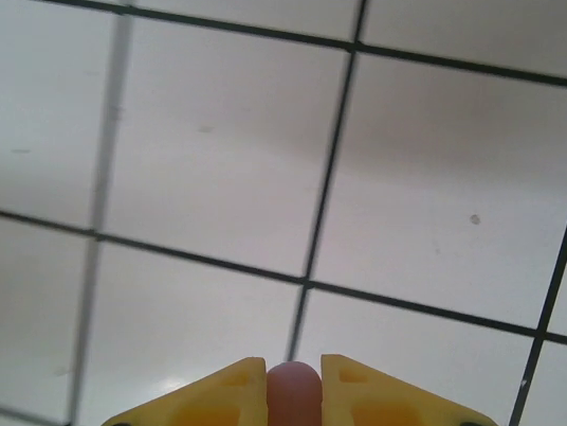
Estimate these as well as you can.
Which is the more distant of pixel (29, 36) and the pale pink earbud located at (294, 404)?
pixel (29, 36)
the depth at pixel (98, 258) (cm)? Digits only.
19.4
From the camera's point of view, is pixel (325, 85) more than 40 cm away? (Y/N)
N.
